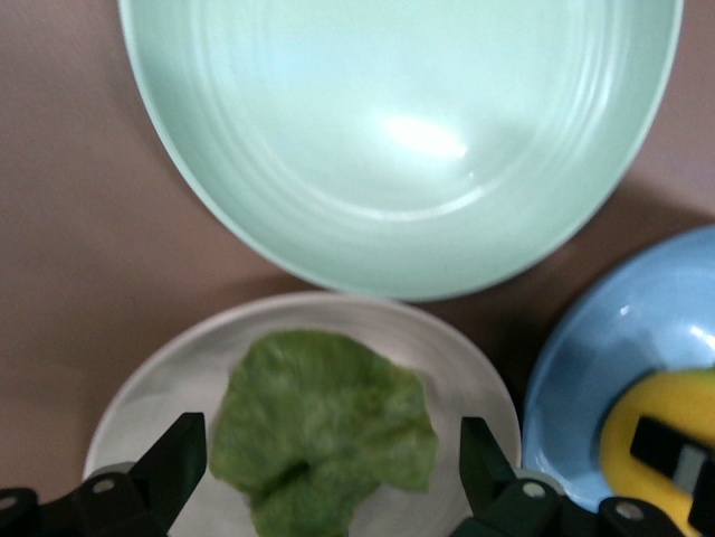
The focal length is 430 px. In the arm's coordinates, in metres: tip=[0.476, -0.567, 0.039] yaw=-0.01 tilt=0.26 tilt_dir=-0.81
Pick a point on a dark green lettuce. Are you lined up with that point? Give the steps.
Dark green lettuce: at (324, 435)
Going straight down, the gripper lands at: (327, 408)
Gap right in the picture ≈ -0.002 m
Gap up in the picture ≈ -0.011 m
Picture right, in the arm's axes = (cos(yaw), sin(yaw)) = (cos(-0.01), sin(-0.01)) = (1.000, -0.010)
Picture up, in the arm's axes = (-sin(yaw), cos(yaw)) = (0.010, 1.000)
Move = gap right × picture right + gap up × picture up = -0.002 × (1.000, -0.010) + (-0.011) × (0.010, 1.000) = (-0.002, -0.011) m
Goal = tip + move = (0.476, -0.567) + (-0.002, -0.011) = (0.474, -0.578) m
Length of the move = √((-0.002)² + (-0.011)²) = 0.011 m
Lined up (within 0.02 m)? 0.011 < 0.02, so yes
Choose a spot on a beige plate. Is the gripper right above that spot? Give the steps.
Beige plate: at (179, 369)
Going straight down, the gripper lands at: (327, 408)
Gap right in the picture ≈ -0.060 m
Gap up in the picture ≈ 0.016 m
Picture right, in the arm's axes = (cos(yaw), sin(yaw)) = (cos(-0.01), sin(-0.01)) = (1.000, -0.010)
Picture up, in the arm's axes = (-sin(yaw), cos(yaw)) = (0.010, 1.000)
Move = gap right × picture right + gap up × picture up = -0.060 × (1.000, -0.010) + 0.016 × (0.010, 1.000) = (-0.060, 0.017) m
Goal = tip + move = (0.476, -0.567) + (-0.060, 0.017) = (0.416, -0.550) m
Length of the move = √((-0.060)² + 0.017²) = 0.062 m
Lined up (within 0.02 m)? 0.062 ≥ 0.02, so no
